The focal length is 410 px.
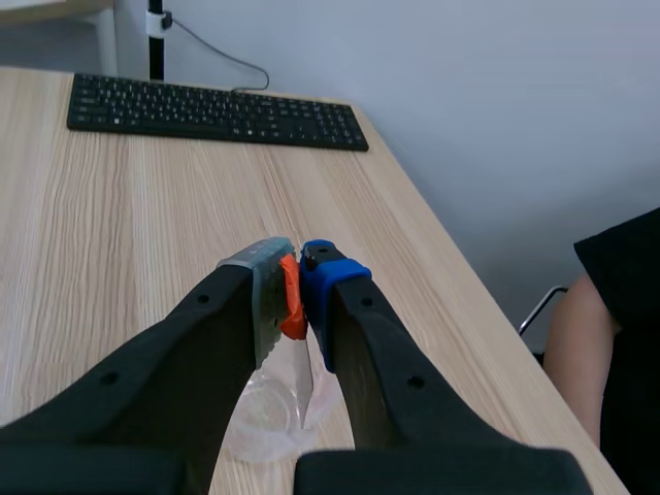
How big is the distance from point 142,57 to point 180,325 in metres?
0.959

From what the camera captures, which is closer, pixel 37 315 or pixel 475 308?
pixel 37 315

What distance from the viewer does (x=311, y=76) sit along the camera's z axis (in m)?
0.752

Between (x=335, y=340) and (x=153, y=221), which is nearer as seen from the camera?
(x=335, y=340)

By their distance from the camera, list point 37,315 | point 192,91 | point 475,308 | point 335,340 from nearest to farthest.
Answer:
point 335,340 → point 37,315 → point 475,308 → point 192,91

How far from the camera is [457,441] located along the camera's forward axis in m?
0.055

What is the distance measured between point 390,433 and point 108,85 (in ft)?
2.070

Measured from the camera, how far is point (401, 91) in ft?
2.324

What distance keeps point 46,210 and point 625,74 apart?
76.6 cm

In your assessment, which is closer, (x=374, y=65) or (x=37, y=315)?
(x=37, y=315)

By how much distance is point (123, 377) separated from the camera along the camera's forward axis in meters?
0.063

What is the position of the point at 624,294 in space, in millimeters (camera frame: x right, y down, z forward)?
(380, 65, 525)

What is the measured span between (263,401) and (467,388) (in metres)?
0.200

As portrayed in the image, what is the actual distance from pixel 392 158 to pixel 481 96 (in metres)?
0.184

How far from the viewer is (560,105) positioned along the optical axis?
0.634 meters

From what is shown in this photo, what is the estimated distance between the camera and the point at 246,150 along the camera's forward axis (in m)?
0.562

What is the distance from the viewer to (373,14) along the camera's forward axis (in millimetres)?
653

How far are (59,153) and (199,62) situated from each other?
0.449 meters

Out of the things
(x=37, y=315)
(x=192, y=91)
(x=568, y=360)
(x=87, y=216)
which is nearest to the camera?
(x=37, y=315)

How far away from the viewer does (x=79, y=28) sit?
805 mm

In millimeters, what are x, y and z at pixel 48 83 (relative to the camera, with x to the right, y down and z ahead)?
(-390, -221, 541)

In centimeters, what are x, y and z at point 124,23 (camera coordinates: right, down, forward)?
(-43.3, -45.4, 81.4)

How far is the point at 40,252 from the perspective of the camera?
36.6 centimetres
